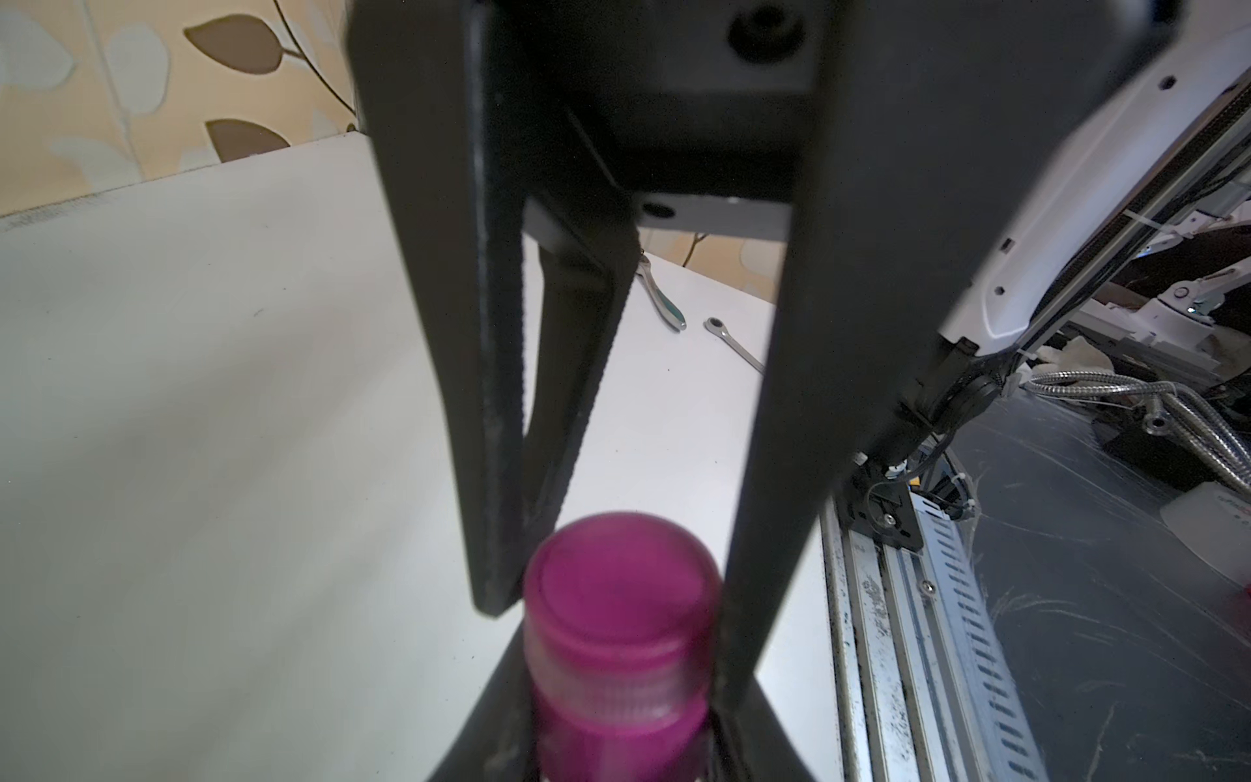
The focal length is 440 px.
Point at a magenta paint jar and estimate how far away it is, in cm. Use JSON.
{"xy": [619, 549], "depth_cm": 7.8}
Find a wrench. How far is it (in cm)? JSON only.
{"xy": [714, 324], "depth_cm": 52.2}
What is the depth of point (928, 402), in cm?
35.4
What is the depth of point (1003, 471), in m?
0.472
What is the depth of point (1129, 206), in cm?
27.9
